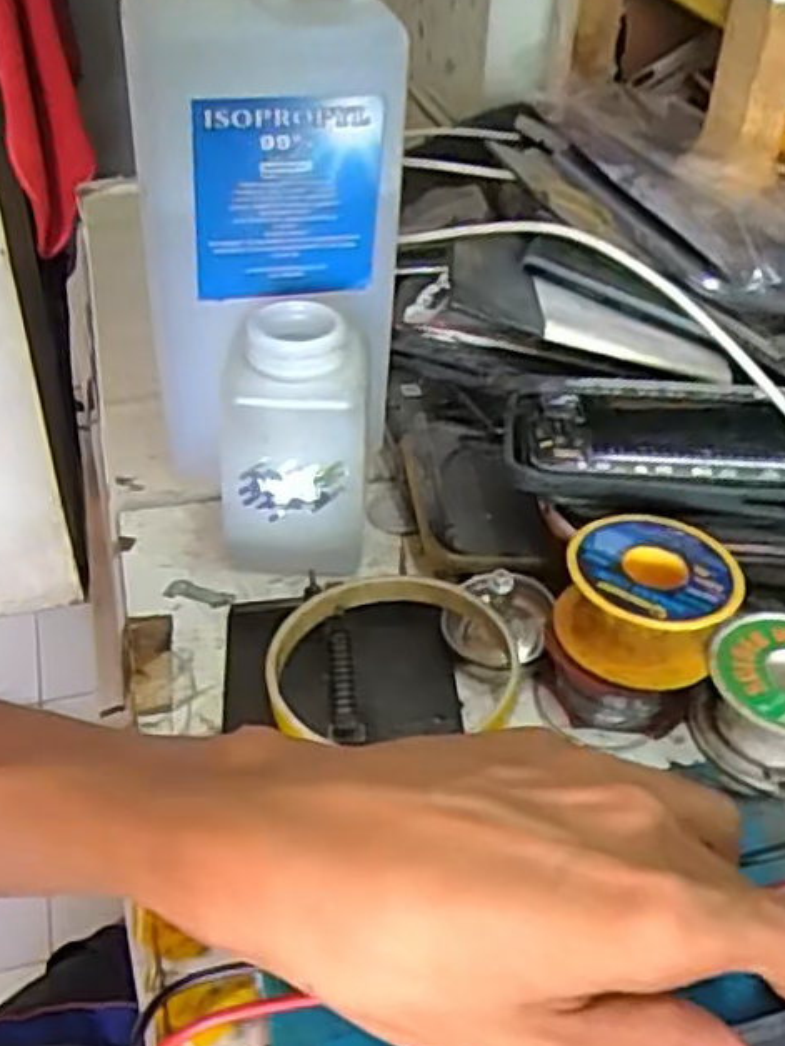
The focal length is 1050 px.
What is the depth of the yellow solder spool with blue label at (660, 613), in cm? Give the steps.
Edges: (555, 602), (743, 602)
Actual size ≈ 6.2 cm
Apparent size = 743 - 555 = 188 px
Depth = focal length × actual size / apparent size = 1050 × 6.2 / 188 = 34.6 cm
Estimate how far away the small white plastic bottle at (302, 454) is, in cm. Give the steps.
Edges: (293, 300), (293, 573)
Actual size ≈ 10.2 cm
Apparent size = 573 - 300 = 273 px
Depth = focal length × actual size / apparent size = 1050 × 10.2 / 273 = 39.2 cm
